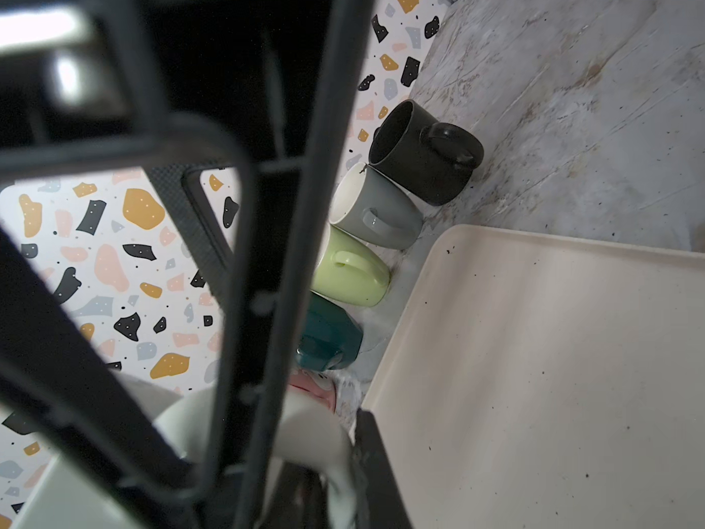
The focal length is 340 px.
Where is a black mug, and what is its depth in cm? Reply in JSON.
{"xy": [425, 153], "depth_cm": 37.0}
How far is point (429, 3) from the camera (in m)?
0.699
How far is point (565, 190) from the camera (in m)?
0.276
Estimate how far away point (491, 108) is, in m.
0.409
